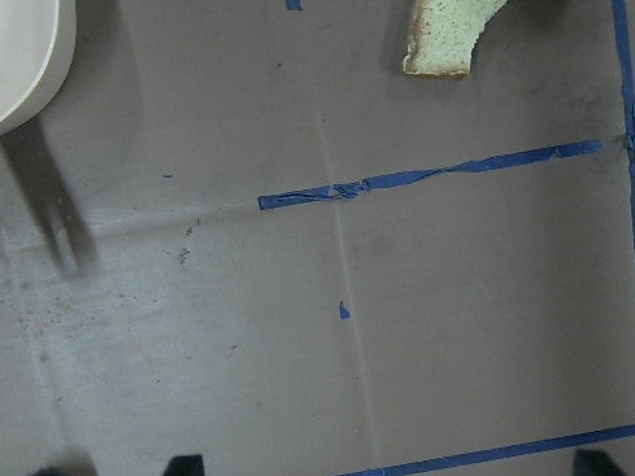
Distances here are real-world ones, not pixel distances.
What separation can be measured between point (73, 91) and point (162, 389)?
24.0 centimetres

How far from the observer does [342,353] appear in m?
0.483

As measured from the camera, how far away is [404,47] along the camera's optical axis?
1.469ft

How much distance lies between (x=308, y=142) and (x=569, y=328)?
0.256 metres

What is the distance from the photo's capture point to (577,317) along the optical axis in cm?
47.6

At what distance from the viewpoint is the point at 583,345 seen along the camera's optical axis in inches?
18.89

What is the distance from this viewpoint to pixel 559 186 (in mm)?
461

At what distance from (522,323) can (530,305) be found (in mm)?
16

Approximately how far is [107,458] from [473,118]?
1.313 ft

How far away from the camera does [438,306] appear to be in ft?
1.562

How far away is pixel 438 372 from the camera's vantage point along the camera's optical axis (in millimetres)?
484

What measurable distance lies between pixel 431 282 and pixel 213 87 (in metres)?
0.223

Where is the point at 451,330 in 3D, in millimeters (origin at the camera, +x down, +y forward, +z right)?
(74, 479, 107)

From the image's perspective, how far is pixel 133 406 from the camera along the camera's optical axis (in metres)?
0.492

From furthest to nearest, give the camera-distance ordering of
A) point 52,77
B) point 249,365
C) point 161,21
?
point 249,365
point 161,21
point 52,77

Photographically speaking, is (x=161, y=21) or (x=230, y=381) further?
(x=230, y=381)

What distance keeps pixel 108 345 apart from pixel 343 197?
22.0cm

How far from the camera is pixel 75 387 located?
0.490 metres

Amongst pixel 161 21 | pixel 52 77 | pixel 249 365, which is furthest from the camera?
pixel 249 365

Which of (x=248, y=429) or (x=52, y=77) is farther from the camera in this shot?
(x=248, y=429)

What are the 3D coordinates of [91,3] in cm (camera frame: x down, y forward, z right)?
(-17.0, 44.6, -16.3)

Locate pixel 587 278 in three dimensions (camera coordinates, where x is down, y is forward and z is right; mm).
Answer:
(32, 471, 214)

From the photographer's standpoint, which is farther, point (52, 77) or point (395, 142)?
point (395, 142)
